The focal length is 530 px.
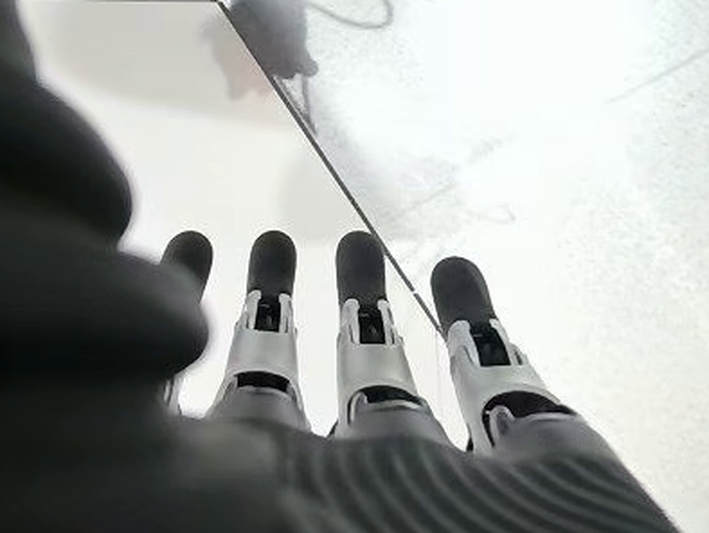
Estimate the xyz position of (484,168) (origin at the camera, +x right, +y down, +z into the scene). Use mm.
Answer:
(138, -107, 604)

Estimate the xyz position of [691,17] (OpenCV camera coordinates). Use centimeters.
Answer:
(29.7, -22.4, 52.2)

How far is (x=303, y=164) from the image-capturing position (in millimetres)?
552

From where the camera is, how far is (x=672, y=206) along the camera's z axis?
0.591m

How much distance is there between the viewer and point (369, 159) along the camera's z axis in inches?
24.26

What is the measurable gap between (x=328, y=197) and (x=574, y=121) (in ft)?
0.835

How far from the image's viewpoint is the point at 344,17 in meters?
0.561

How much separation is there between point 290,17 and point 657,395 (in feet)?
1.925

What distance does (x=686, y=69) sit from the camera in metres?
0.540

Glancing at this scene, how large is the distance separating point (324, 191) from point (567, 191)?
0.251 metres

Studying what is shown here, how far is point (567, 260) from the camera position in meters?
0.629

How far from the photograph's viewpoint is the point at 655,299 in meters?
0.631

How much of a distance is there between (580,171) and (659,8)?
158mm

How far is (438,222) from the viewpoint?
63.5 cm

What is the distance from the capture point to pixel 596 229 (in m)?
0.611

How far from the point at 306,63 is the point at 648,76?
329mm

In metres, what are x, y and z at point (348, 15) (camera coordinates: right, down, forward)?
(-0.006, -0.266, 0.560)

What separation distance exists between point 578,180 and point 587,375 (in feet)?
0.760
